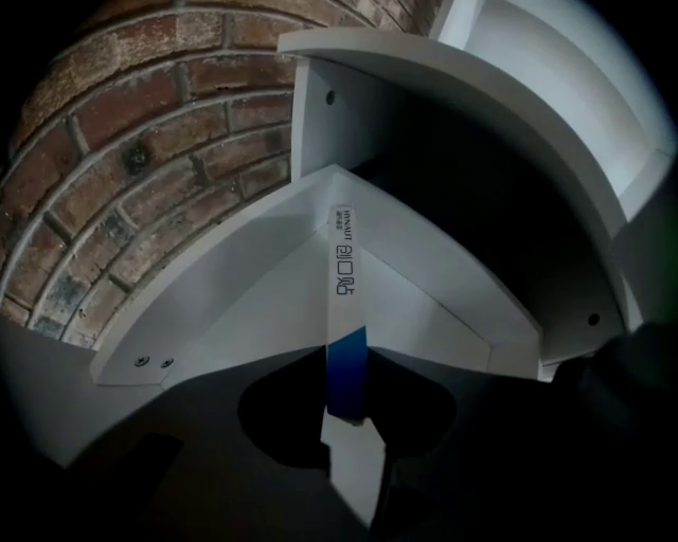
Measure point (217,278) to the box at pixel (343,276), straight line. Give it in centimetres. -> 10.2 cm
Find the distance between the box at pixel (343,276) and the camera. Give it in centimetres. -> 10.6 cm
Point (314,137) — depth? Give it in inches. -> 5.2 in
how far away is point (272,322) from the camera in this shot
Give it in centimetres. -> 14.9 cm
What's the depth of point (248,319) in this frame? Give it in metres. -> 0.144 m
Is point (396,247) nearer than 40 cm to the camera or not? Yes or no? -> yes
